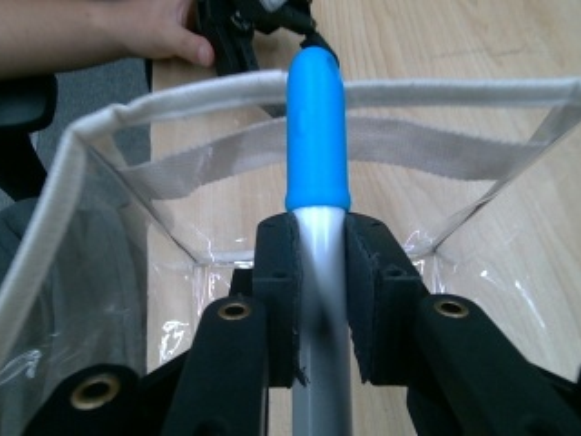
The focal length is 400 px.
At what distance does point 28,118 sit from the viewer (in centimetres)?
38.0

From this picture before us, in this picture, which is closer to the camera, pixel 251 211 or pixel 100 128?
pixel 100 128

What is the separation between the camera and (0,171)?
1.457ft

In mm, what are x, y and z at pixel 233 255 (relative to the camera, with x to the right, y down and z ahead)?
(-47, 31, 323)

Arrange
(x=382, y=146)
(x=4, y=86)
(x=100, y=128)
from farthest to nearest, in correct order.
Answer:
(x=4, y=86) > (x=382, y=146) > (x=100, y=128)

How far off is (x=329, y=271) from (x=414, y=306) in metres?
0.032

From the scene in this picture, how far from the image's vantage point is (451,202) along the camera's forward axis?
1.113 ft

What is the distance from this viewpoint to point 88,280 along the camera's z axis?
13.97 inches

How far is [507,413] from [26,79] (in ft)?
1.592

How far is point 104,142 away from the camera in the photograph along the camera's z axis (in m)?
0.138

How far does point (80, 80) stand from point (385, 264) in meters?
1.385

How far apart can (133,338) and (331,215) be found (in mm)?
278

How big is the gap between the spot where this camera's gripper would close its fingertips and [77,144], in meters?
0.083

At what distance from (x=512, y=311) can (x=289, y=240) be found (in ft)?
0.926

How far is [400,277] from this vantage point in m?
0.077

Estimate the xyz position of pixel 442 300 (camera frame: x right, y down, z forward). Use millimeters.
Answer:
(29, 16, 75)

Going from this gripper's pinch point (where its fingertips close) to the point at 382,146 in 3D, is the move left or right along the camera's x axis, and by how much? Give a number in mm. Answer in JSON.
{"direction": "right", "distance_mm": 38}

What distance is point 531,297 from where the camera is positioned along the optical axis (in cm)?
31.0

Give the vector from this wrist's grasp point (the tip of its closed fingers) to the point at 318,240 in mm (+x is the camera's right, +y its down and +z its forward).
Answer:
(1, 0, -4)

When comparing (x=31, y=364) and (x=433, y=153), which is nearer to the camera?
(x=433, y=153)

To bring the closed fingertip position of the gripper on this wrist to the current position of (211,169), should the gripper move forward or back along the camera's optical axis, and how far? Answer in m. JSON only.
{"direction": "forward", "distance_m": 0.071}

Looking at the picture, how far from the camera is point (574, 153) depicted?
0.353 metres

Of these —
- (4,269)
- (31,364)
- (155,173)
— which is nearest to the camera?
(155,173)

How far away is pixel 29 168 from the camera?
1.521ft

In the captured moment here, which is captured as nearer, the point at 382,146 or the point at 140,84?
the point at 382,146

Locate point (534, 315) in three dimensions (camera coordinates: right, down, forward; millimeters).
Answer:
(188, 75, 305)

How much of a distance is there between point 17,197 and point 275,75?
0.503 m
